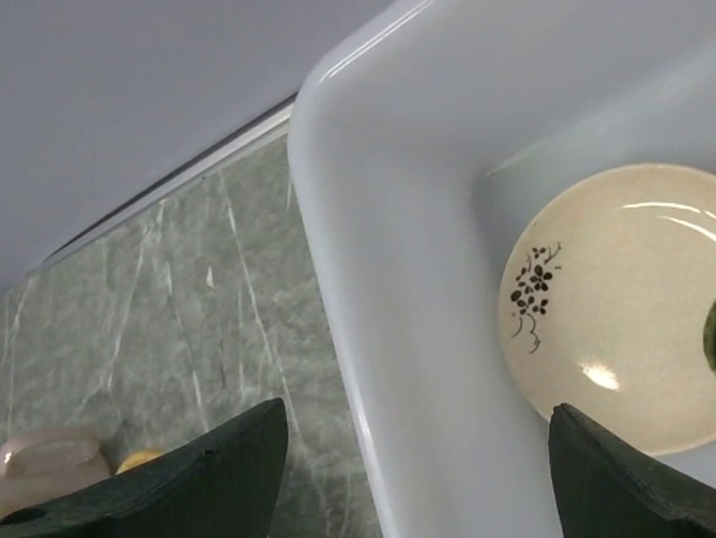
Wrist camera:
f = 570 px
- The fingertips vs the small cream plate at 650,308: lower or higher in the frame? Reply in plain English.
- In the frame, the fingertips appear lower than the small cream plate at 650,308.
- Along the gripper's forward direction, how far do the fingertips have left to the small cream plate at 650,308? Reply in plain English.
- Measured along the approach axis, the fingertips are short of the small cream plate at 650,308 by 13.3 cm.
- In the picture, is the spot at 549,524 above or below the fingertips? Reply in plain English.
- The spot at 549,524 appears below the fingertips in the picture.
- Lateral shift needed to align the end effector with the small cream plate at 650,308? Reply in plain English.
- The left/right displacement of the small cream plate at 650,308 relative to the tool tip is 12.2 cm right.
